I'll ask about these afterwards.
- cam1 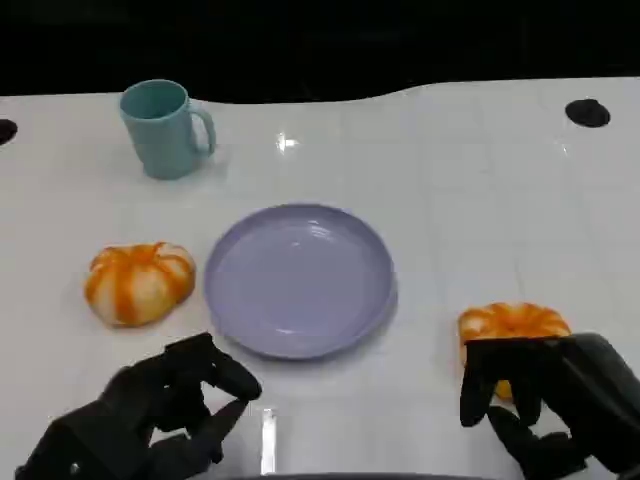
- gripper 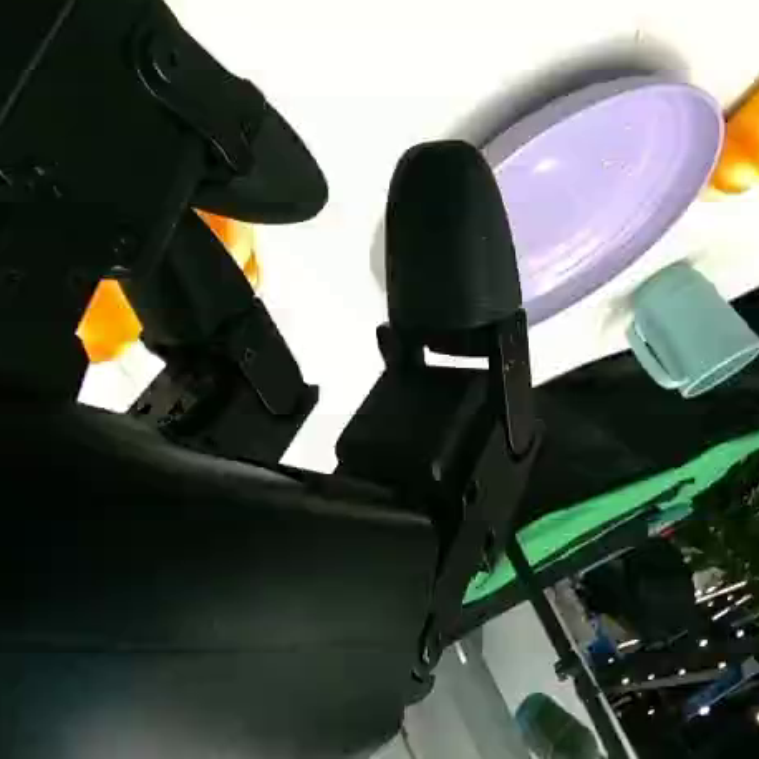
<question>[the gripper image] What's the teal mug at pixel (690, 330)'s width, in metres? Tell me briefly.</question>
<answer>Looks like 0.12 m.</answer>
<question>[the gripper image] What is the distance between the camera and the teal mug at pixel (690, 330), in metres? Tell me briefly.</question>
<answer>Maybe 0.53 m.</answer>
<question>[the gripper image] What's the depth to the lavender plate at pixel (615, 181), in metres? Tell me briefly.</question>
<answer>About 0.38 m.</answer>
